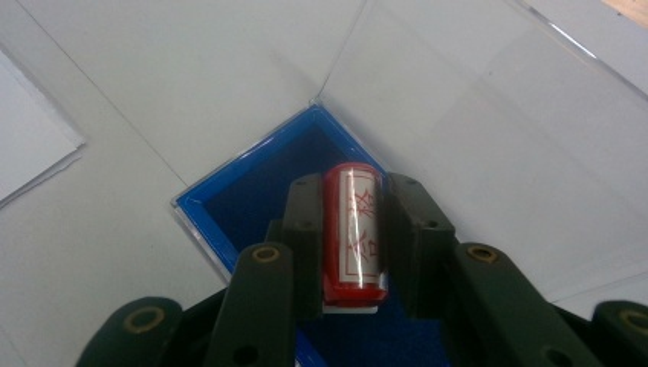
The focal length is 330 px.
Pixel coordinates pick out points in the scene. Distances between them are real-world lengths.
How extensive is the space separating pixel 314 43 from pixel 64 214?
0.526 feet

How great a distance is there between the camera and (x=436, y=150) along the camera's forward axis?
7.26 inches

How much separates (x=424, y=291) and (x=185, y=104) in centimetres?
15.9

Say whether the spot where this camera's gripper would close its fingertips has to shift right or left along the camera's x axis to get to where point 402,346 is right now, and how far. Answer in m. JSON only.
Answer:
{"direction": "right", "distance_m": 0.023}

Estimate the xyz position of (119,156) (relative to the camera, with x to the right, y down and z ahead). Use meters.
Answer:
(-0.102, -0.013, 0.166)

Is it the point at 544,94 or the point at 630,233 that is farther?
the point at 544,94

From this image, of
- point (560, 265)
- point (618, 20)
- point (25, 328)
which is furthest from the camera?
point (618, 20)

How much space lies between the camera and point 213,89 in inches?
7.29

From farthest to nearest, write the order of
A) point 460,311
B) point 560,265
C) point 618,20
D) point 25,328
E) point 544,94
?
point 618,20 → point 544,94 → point 560,265 → point 25,328 → point 460,311

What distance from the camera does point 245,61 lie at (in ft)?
0.636

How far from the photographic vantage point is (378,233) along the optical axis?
0.288 ft

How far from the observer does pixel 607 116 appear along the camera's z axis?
0.675 feet

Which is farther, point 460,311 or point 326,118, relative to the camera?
point 326,118

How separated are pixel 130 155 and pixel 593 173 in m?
0.254

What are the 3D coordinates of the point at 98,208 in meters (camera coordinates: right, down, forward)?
(-0.106, 0.012, 0.156)

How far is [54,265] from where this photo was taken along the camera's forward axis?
0.145 meters

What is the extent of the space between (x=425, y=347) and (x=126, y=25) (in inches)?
9.20

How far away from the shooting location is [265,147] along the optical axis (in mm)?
156

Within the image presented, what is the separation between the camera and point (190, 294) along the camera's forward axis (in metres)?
0.147

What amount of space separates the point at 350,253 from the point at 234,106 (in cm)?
12.8

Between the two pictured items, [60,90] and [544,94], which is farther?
[544,94]

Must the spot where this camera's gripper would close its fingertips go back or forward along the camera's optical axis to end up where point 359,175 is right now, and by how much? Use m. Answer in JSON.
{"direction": "back", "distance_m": 0.020}

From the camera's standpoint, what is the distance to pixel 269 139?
0.516ft

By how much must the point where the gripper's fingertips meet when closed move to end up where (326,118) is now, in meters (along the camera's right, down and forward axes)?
(-0.007, -0.038, 0.052)

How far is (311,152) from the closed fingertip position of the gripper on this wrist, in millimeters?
54

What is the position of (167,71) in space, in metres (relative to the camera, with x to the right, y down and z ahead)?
(-0.088, -0.063, 0.187)
